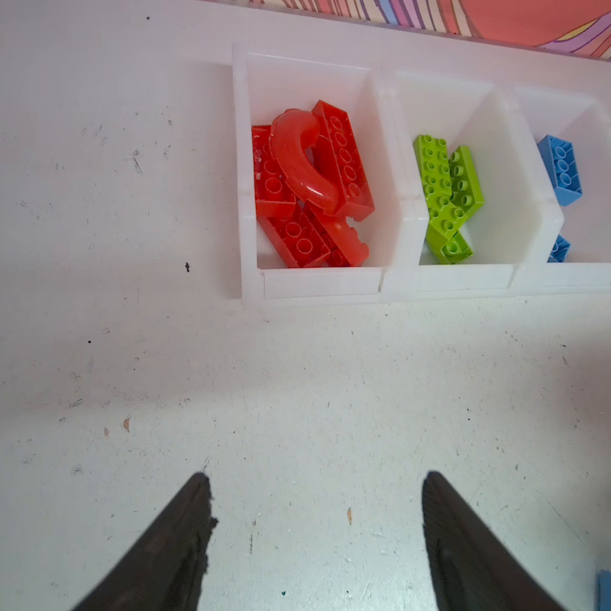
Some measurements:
Which is nearer to bumping into the bottom border of the picture: the lime green plastic brick at <454, 251> or the blue brick at <556, 149>?

the lime green plastic brick

To move the blue brick at <556, 149> toward the middle of the image, do I slide it right or left?

left

For a viewer looking at a mirror reflection of this photo, which item sits on the right-hand side, the lime green plastic brick at <454, 251> or the blue brick at <556, 149>?

the lime green plastic brick

